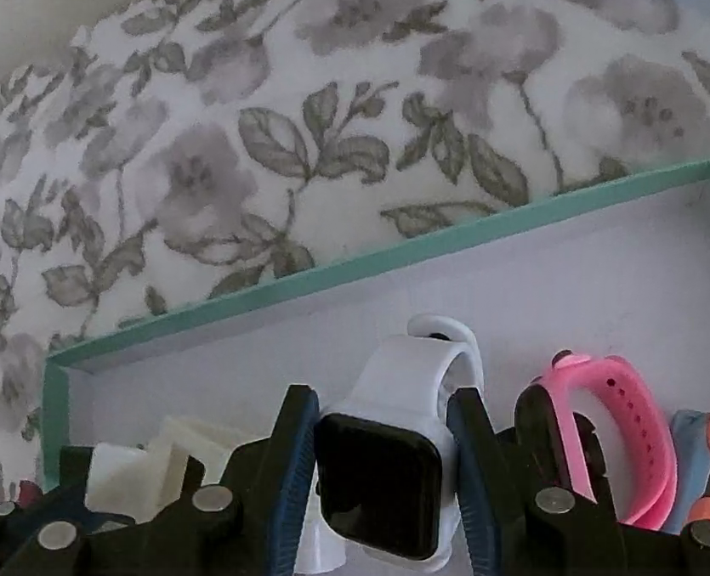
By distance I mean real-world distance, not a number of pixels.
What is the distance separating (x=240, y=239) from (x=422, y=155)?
8.8 centimetres

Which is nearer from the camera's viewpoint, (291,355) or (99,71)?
(291,355)

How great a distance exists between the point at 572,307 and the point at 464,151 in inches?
3.07

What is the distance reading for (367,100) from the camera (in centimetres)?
22.8

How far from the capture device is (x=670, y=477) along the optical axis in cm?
12.3

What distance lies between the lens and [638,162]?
0.178 metres

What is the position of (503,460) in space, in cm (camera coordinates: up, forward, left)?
(-3.3, 9.2, -2.8)

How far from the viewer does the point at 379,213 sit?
211 mm

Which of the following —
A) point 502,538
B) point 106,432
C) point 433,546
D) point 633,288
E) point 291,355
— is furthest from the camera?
point 106,432

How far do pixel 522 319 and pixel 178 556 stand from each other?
0.458ft

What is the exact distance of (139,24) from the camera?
12.83 inches

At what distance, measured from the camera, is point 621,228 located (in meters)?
0.169

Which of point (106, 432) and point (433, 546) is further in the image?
point (106, 432)

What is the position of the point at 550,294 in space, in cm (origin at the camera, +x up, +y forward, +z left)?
(-0.3, 17.4, -6.8)

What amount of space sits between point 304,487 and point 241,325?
114 mm

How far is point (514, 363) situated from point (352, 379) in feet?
0.192

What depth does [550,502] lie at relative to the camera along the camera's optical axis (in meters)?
0.078

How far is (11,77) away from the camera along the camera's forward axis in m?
0.393

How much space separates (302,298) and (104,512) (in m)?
0.103

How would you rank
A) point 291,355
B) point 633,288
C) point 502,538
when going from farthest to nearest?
point 291,355, point 633,288, point 502,538

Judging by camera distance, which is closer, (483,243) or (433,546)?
(433,546)

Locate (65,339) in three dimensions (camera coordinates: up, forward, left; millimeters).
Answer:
(-30, 255, 158)

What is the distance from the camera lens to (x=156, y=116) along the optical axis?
0.279 m
